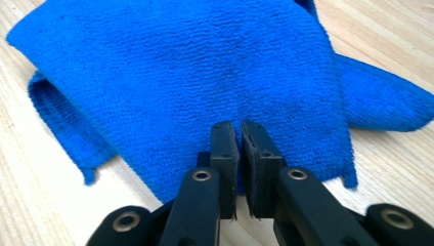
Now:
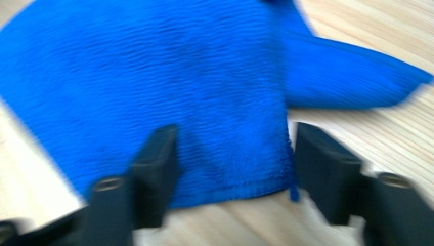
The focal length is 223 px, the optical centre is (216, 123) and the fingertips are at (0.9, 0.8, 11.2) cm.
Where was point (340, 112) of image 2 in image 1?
[352, 131]
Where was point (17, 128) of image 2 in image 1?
[35, 111]
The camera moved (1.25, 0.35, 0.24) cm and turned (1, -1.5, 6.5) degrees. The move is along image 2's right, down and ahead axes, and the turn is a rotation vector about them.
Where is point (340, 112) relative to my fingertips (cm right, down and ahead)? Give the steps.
Same point in image 1: (352, 131)
Lens distortion: small
Corrected for the turn = (352, 131) rotated by (-1, 1.5, -6.5) degrees = (360, 119)
Parallax in x = 360 - 340 = 20 px
Pixels from centre = 360 - 216 = 144 px
Depth = (focal length * move right - pixels from centre * move ahead) / parallax = (223 * 1.25 - 144 * 0.24) / 20 = (278.75 - 34.56) / 20 = 244.19 / 20 = 12.2 cm
Right of the camera = (x - centre x) * depth / focal length = (340 - 216) * 12.2 / 223 = 6.8 cm
Down from the camera = (y - centre y) * depth / focal length = (112 - 123) * 12.2 / 223 = -0.6 cm
Offset = (right, down, depth) - fingertips = (6.8, -0.6, 12.2) - (0.9, 0.8, 11.2) = (5.9, -1.4, 1.0) cm
Would the fingertips close on that exact spot? no
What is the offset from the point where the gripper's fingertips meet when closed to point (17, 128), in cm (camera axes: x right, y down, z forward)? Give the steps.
Same point in image 1: (35, 111)
Lens distortion: small
Corrected for the turn = (35, 111) rotated by (-1, 1.5, -6.5) degrees = (45, 135)
Parallax in x = 45 - 17 = 28 px
Pixels from centre = 45 - 216 = -171 px
Depth = (focal length * move right - pixels from centre * move ahead) / parallax = (223 * 1.25 - (-171) * 0.24) / 28 = (278.75 - (-41.04)) / 28 = 319.79 / 28 = 11.4 cm
Right of the camera = (x - centre x) * depth / focal length = (17 - 216) * 11.4 / 223 = -10.2 cm
Down from the camera = (y - centre y) * depth / focal length = (128 - 123) * 11.4 / 223 = 0.3 cm
Offset = (right, down, depth) - fingertips = (-10.2, 0.3, 11.4) - (0.9, 0.8, 11.2) = (-11.1, -0.5, 0.2) cm
Would the fingertips close on that exact spot? no
